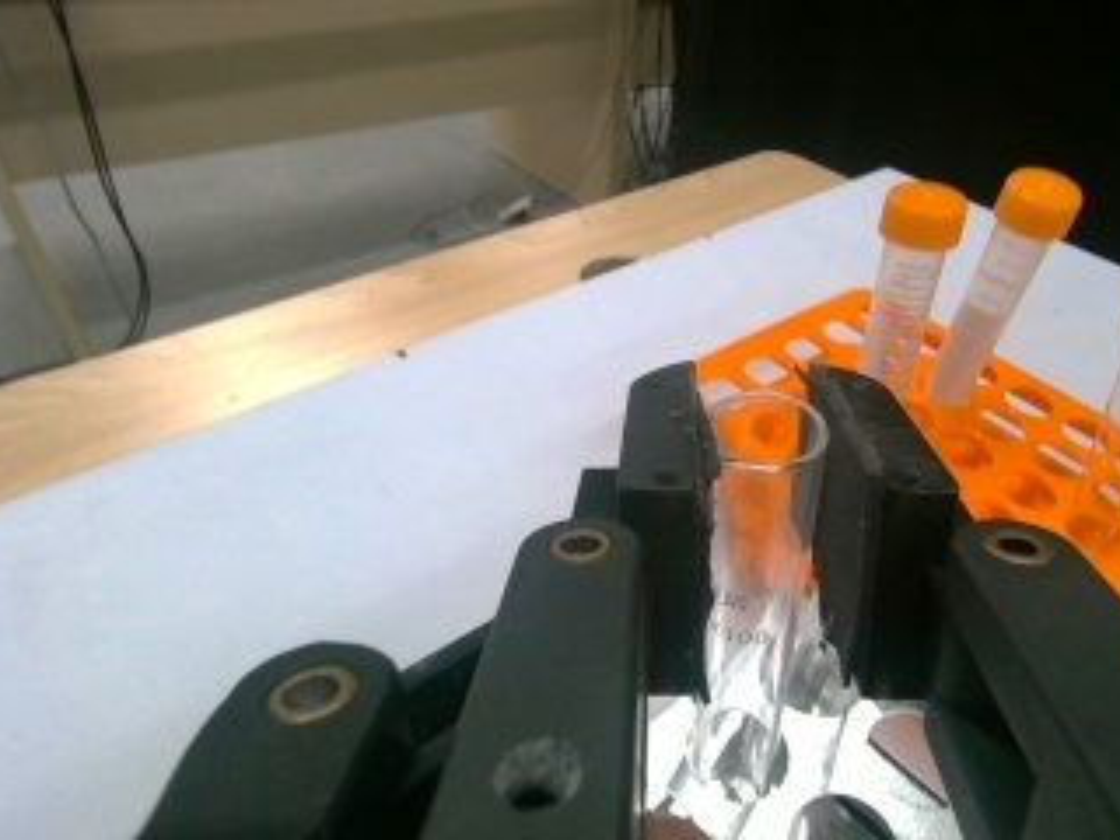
Suppose the image were accidentally flipped top-to-bottom. On which side of centre would the orange cap at 1037,201 then be, left or right?
=> right
Does hugging the left side of the frame give more or less clearance from the orange cap at 1037,201 than hugging the right side?
=> more
